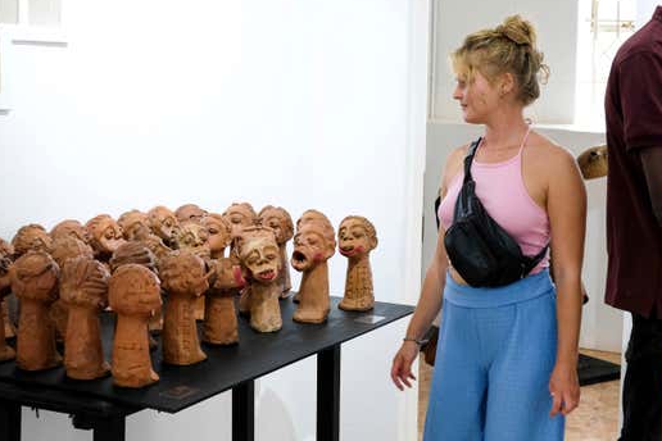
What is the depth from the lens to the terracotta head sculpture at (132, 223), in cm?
280.1
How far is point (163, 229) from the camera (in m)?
2.80
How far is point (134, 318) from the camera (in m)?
2.27
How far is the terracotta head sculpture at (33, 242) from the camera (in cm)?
257.6
